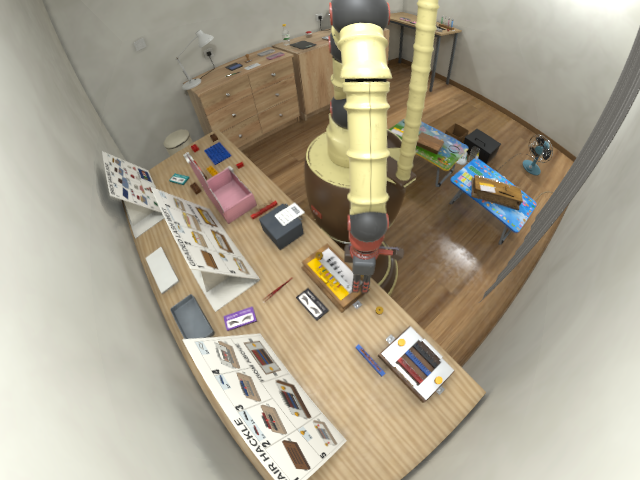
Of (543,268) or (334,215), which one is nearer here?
(334,215)

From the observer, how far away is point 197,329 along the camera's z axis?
2.919 feet

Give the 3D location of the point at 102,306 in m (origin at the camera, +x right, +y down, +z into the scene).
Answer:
(-0.505, 0.154, 0.537)

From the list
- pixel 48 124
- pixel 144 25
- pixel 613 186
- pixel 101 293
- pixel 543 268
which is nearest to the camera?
pixel 101 293

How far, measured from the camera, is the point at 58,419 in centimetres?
21.2

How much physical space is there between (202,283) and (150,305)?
20.8 centimetres

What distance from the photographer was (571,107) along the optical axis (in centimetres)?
201.2

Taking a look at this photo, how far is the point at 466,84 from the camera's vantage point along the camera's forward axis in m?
2.980

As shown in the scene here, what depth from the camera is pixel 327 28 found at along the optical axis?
8.445 ft

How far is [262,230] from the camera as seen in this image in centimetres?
109.7

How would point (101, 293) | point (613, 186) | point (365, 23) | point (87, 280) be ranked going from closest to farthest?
point (365, 23) < point (87, 280) < point (101, 293) < point (613, 186)

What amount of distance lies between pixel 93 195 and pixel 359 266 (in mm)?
1008

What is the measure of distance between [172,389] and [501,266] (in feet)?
6.595

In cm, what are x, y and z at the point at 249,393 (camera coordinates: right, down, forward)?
(-16.7, 36.4, 61.6)

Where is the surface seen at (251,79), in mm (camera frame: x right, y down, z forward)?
(-563, -1319, 2114)

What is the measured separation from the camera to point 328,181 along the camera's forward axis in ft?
3.027

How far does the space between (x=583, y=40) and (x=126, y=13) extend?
12.777ft

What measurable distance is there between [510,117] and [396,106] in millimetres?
1434

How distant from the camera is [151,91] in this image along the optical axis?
1.952 metres

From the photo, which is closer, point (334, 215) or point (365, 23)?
point (365, 23)

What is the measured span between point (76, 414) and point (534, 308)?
143.7 cm

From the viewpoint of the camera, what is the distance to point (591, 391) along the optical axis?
0.899ft

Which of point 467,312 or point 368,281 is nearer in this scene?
point 368,281
